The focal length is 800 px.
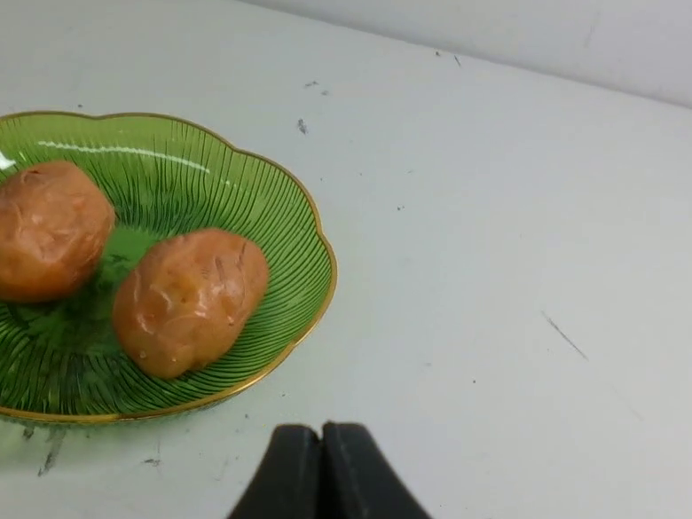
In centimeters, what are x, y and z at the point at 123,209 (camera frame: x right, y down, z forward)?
(-14.0, -3.1, 50.0)

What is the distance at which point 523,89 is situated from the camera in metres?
0.739

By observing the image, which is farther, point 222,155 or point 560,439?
point 222,155

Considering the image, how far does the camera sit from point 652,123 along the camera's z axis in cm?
73.4

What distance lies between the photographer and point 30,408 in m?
0.365

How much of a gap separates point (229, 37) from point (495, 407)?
1.389 feet

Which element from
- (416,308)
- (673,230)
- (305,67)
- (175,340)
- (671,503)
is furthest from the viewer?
(305,67)

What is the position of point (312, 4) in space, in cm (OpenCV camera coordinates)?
(-3.2, -24.0, 76.5)

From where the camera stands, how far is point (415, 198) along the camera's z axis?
0.577 metres

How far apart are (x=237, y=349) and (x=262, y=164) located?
133mm

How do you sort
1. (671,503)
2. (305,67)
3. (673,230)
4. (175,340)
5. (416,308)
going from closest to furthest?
(175,340), (671,503), (416,308), (673,230), (305,67)

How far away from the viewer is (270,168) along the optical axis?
500 millimetres

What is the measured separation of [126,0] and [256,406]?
1.532 ft

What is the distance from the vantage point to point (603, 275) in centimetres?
55.0

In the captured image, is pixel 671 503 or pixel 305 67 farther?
pixel 305 67

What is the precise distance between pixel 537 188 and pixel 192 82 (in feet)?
0.917

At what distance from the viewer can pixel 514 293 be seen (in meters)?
0.517

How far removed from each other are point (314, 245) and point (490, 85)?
340 mm

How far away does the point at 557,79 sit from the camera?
2.511ft

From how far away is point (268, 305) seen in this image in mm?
447

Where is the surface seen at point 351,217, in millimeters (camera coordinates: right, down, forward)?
(4, -28, 544)

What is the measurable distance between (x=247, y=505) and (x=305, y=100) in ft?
1.906

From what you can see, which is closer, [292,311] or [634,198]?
[292,311]
